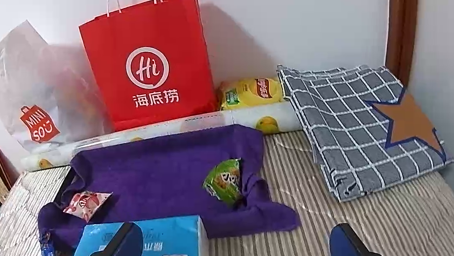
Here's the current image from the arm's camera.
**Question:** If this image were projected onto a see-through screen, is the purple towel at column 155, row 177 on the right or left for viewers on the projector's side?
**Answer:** Left

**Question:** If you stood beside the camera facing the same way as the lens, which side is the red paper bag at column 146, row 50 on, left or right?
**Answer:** Left

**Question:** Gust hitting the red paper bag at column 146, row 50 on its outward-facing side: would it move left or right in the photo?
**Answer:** Right

